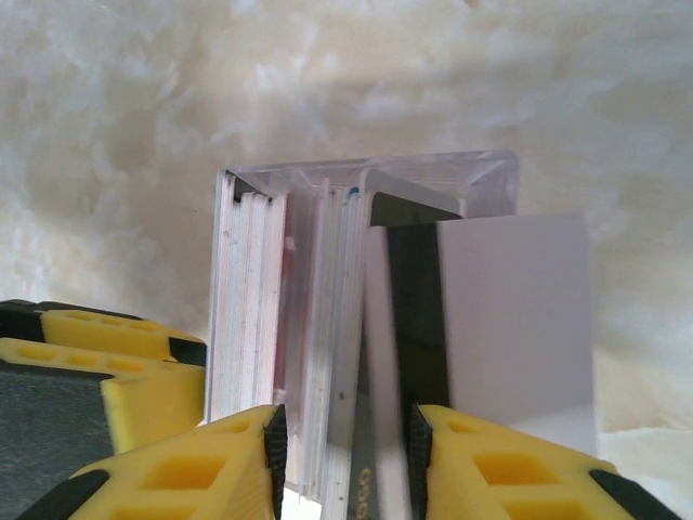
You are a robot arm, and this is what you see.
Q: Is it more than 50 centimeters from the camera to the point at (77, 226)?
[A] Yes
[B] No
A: [B]
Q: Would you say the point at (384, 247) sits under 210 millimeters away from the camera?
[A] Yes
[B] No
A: [A]
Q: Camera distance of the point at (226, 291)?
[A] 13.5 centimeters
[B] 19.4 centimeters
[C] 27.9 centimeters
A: [A]
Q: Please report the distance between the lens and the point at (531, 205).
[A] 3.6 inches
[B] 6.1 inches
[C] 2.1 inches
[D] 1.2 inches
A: [B]
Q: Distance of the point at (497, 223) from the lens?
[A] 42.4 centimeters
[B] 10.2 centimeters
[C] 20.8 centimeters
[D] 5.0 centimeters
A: [B]
